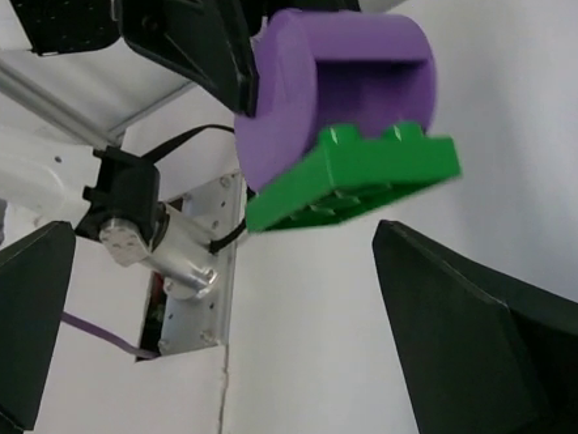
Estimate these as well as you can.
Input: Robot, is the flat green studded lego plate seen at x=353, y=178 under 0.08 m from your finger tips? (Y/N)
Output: Y
